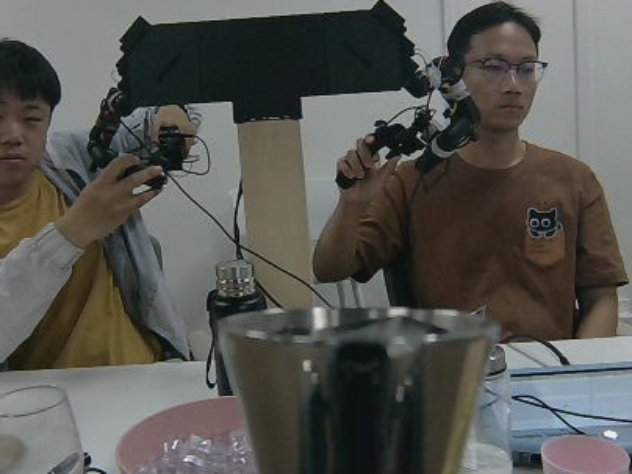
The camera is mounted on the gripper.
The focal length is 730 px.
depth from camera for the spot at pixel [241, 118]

Estimated at 1063 mm.

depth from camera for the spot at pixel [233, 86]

Estimated at 1052 mm.

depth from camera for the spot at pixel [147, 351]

Estimated at 1366 mm.

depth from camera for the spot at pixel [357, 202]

Estimated at 1330 mm.

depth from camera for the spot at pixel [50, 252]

Estimated at 1066 mm.

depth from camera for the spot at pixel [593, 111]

Estimated at 2395 mm.

